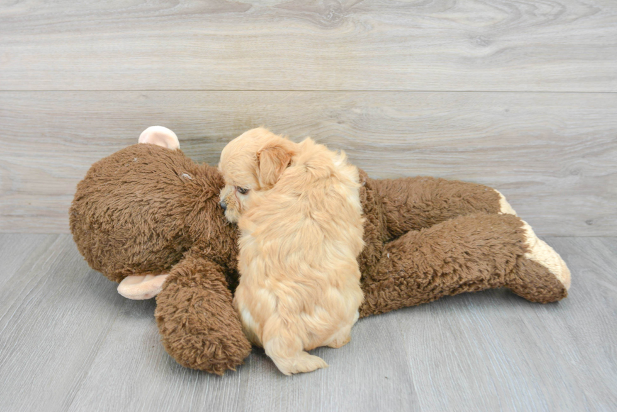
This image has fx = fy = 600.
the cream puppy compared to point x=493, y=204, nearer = the cream puppy
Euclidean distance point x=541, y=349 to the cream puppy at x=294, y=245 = 10.5 in
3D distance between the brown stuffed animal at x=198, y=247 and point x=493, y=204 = 13.2 in
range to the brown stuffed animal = 23.8 in
